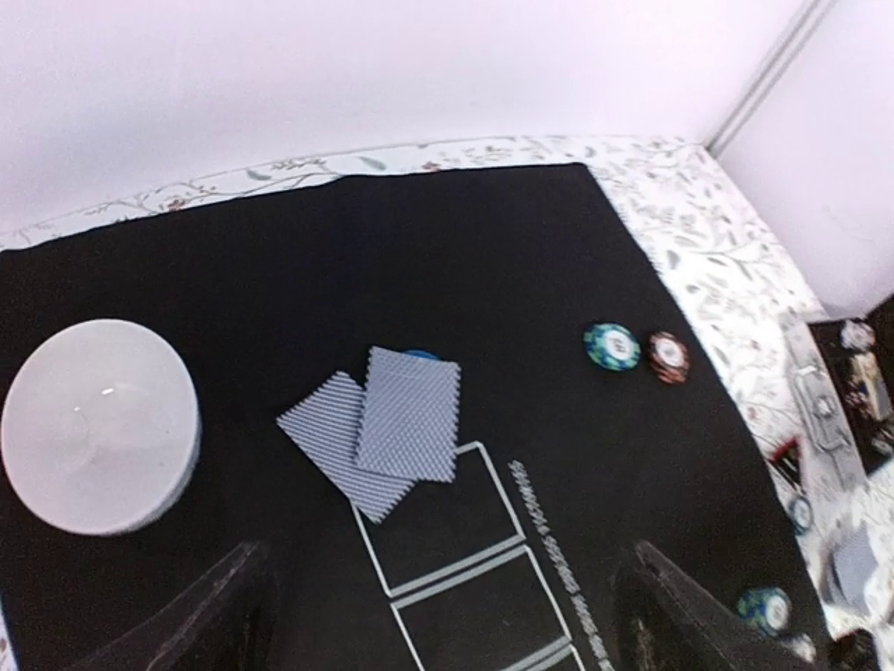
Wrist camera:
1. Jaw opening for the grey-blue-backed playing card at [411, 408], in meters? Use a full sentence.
The real-world width of the grey-blue-backed playing card at [411, 408] is close to 0.062m.
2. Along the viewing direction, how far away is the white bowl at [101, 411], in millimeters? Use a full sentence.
From the viewpoint of this photo, the white bowl at [101, 411] is 227mm away.
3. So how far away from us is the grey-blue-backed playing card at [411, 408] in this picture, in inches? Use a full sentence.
The range from the camera to the grey-blue-backed playing card at [411, 408] is 12.2in.
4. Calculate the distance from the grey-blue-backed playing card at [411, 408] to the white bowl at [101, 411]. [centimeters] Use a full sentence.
The Euclidean distance from the grey-blue-backed playing card at [411, 408] to the white bowl at [101, 411] measures 19.7cm.
